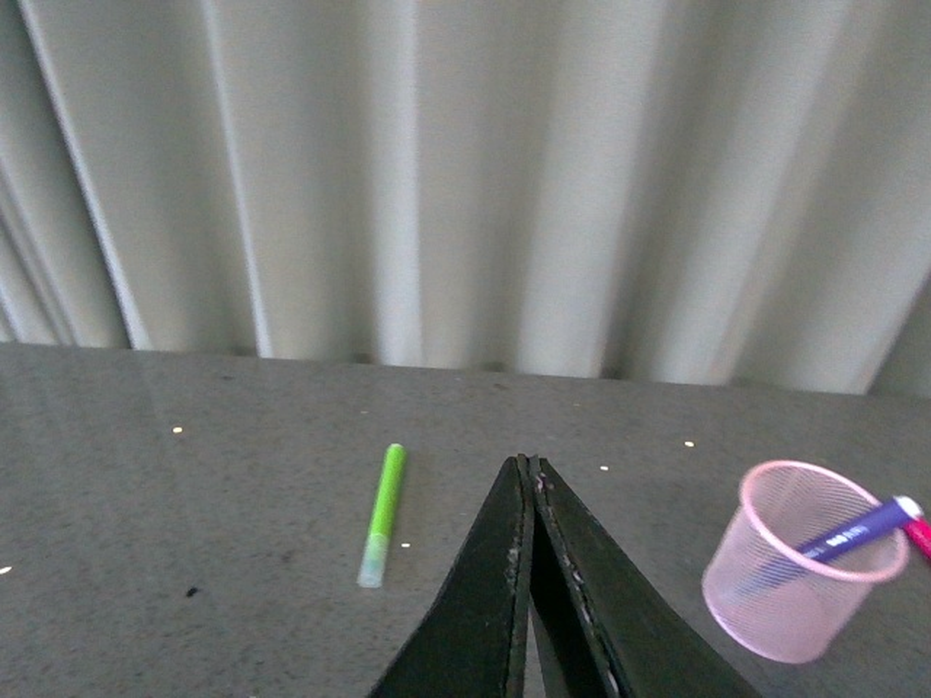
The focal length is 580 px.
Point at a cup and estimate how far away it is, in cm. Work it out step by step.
Position in the image: (780, 602)
Opposite edges: (723, 628), (858, 486)
Apparent size = sqrt((858 - 723)**2 + (628 - 486)**2) = 196 px
Physical size ~ 12.7 cm
Depth = focal length * physical size / apparent size = 580 * 12.7 / 196 = 37.6 cm
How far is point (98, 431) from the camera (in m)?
0.52
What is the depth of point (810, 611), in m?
0.34
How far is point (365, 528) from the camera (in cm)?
43.7
